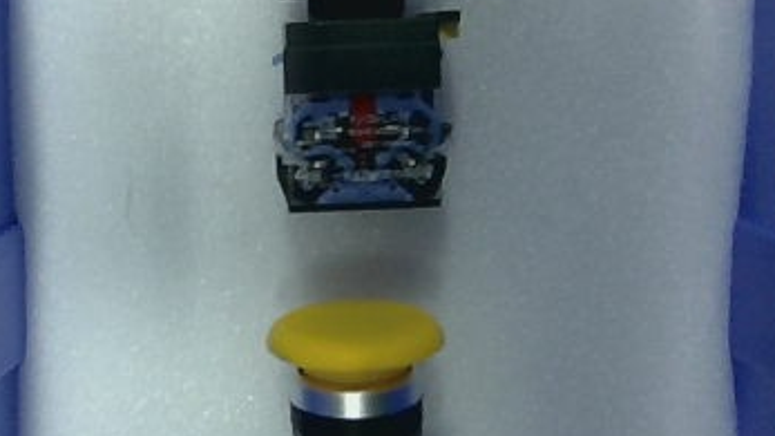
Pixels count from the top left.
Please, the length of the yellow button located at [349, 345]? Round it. 4 cm
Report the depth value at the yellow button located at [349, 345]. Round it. 22 cm
